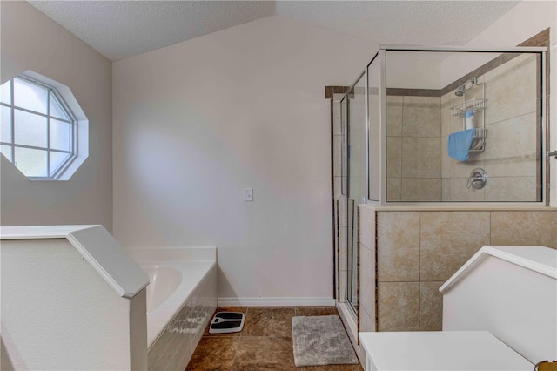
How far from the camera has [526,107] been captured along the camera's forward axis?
1530mm

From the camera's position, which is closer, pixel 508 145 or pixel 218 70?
pixel 508 145

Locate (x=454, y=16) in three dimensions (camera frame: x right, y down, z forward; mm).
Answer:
(1307, -1255, 1834)

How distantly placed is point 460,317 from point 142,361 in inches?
50.7

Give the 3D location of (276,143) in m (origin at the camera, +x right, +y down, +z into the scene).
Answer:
(-0.02, -0.40, 2.36)

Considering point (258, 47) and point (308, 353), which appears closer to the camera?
point (308, 353)

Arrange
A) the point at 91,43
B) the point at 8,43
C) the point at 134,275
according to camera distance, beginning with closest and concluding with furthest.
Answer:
the point at 134,275, the point at 8,43, the point at 91,43

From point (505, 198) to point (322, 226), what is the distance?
1.34m

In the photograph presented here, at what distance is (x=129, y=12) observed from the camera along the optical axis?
1858mm

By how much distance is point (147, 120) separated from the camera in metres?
2.37

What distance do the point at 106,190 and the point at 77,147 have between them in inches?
17.0

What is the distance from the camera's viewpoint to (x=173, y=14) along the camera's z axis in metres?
1.99

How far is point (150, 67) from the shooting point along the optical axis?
7.75 feet

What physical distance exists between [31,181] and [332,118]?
2.32 meters

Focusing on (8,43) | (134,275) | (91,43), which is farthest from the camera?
(91,43)

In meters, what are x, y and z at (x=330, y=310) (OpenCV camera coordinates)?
(0.48, 1.16, 2.29)

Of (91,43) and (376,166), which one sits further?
(91,43)

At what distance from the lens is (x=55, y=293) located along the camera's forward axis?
80 cm

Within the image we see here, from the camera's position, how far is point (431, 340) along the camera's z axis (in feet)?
2.99

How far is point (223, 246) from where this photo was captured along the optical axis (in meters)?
2.38

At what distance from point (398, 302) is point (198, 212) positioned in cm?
179

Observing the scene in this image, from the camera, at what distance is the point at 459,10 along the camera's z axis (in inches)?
69.7

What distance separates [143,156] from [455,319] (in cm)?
260
